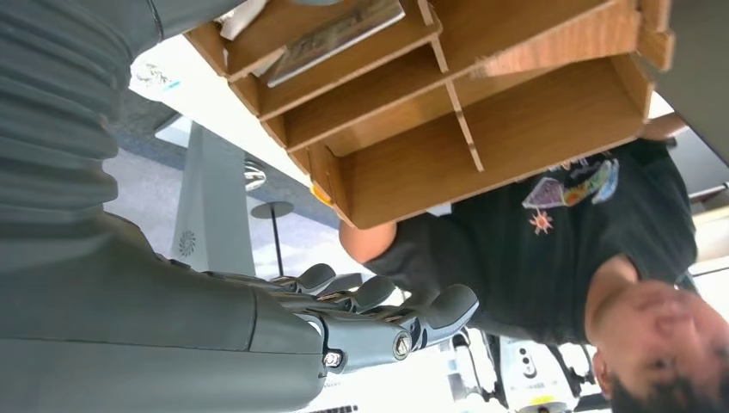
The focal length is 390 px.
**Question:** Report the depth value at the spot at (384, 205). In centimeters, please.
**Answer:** ~27.7cm.

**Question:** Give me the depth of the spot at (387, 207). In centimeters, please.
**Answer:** ~27.6cm.

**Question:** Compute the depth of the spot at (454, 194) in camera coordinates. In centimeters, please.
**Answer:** ~25.8cm.

